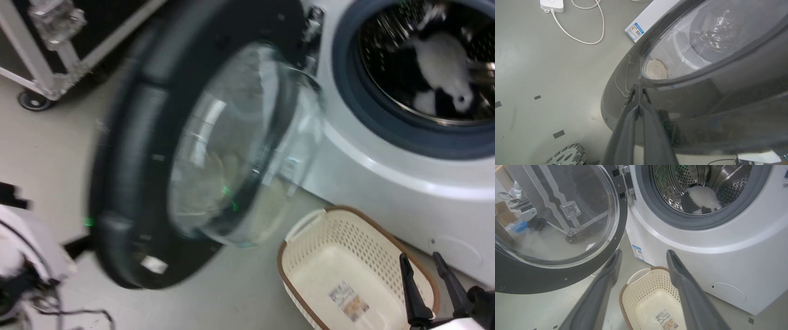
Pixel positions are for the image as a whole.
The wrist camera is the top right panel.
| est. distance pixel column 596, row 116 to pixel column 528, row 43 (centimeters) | 41.6 |
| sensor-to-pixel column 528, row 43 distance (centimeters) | 42.8 |
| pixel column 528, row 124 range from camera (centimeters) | 39.8 |
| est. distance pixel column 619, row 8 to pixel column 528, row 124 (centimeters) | 73.8 |
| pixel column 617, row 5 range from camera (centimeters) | 69.3 |
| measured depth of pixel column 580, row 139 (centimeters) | 48.8 |
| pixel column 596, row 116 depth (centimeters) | 53.8 |
